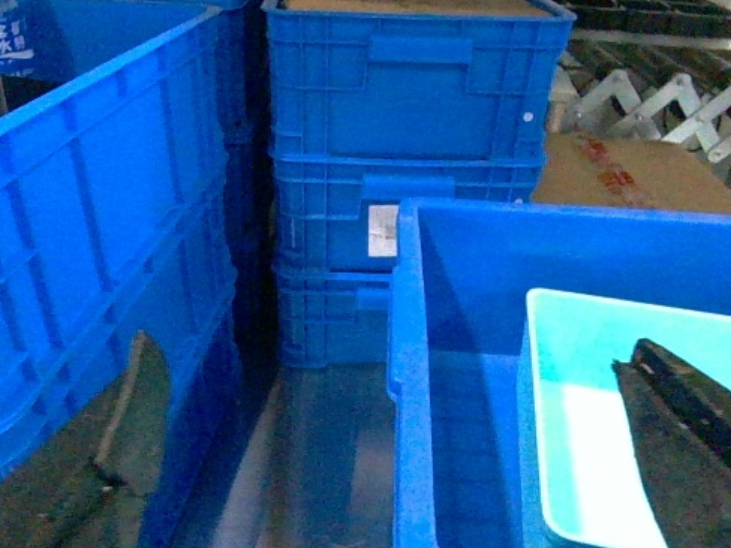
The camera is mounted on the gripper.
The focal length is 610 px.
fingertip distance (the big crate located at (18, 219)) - 297 millimetres
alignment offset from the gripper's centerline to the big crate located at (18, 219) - left by 186 millimetres / down by 90 millimetres
